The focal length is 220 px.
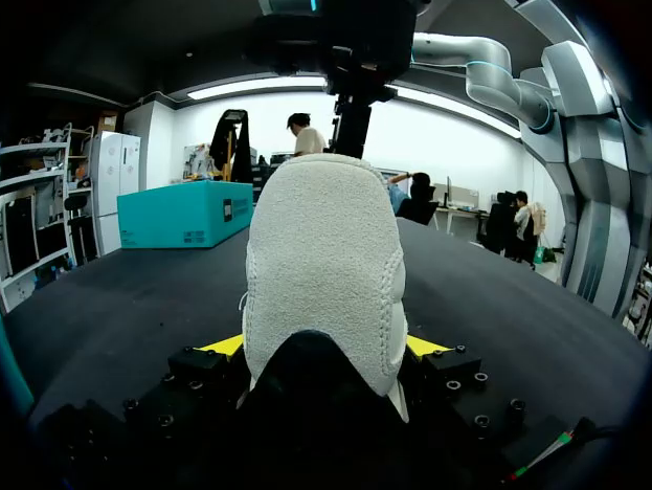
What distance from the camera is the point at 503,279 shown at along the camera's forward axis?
27.5 centimetres

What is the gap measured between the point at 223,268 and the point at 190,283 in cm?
6.5

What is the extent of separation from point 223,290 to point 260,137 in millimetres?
3308

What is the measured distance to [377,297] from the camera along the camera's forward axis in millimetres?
67

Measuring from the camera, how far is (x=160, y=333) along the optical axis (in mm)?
142

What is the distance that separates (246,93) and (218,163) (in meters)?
1.62

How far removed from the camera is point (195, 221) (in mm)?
398

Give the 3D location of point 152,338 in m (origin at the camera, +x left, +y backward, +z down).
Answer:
(0.149, -0.133, 0.079)

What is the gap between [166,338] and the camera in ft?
0.46

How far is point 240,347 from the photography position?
85 mm

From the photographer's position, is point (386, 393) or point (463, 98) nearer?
point (386, 393)

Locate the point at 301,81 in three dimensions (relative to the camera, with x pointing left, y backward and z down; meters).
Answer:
(0.338, -2.504, -2.332)

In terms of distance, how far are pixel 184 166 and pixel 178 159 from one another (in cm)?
22.5

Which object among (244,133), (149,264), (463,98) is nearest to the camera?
(149,264)

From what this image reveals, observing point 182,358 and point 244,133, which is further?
point 244,133

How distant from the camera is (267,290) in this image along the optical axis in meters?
0.07

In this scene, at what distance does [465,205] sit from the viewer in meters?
3.18

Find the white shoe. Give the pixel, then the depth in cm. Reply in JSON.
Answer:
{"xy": [322, 259], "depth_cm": 6.9}
